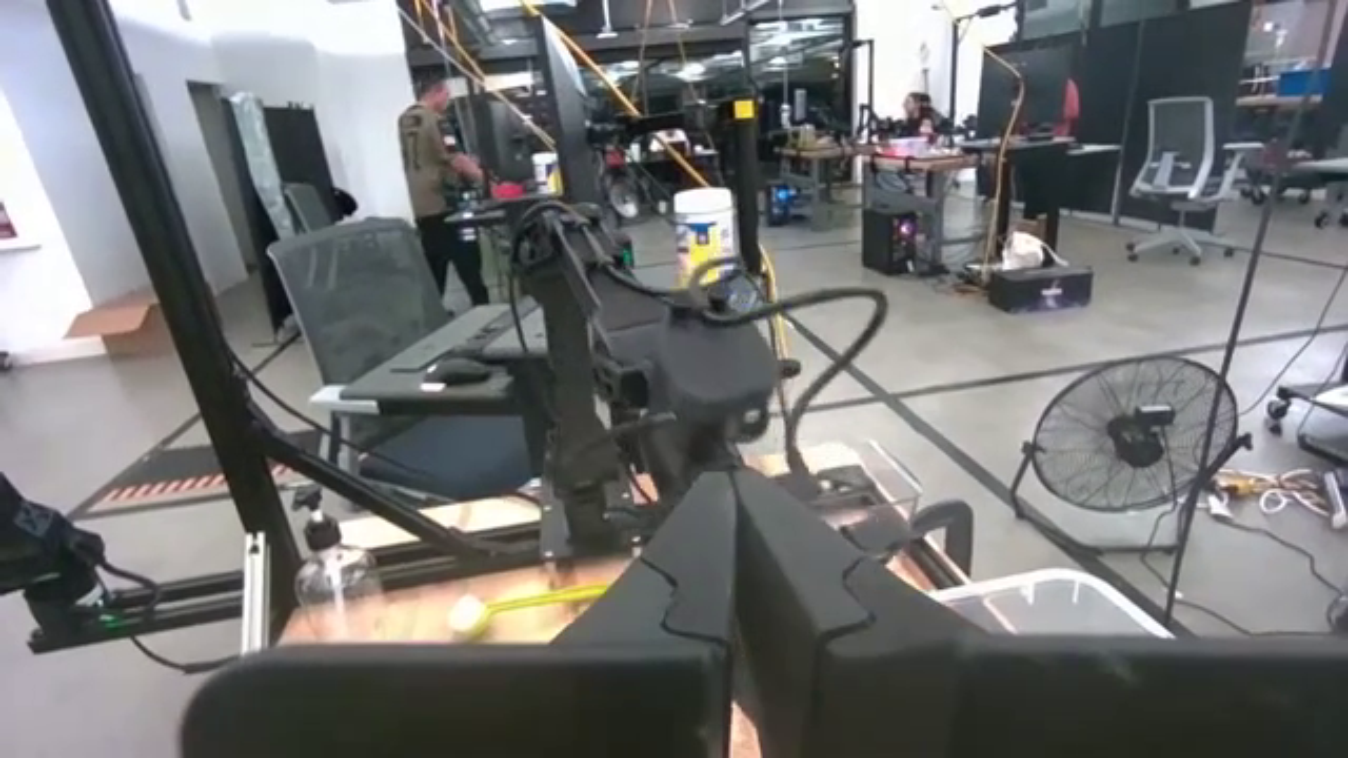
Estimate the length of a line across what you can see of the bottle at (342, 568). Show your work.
Physical span ≈ 7.0 cm
Edges: (300, 568), (375, 568)
Apparent span = 375 − 300 = 75 px
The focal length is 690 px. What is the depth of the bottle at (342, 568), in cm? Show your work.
Depth = focal length × physical span / apparent span = 690 × 7.0 / 75 = 64.4 cm
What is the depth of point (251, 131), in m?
4.81
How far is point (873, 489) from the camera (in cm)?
89.5
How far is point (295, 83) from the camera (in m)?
5.30
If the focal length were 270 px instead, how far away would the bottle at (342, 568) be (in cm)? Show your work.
Depth = focal length × physical span / apparent span = 270 × 7.0 / 75 = 25.2 cm
